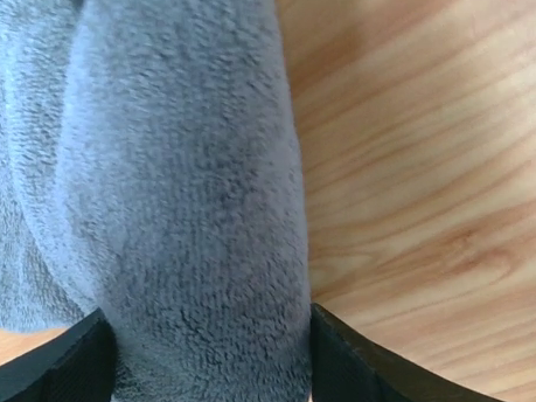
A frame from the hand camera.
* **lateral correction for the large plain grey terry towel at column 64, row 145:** Left
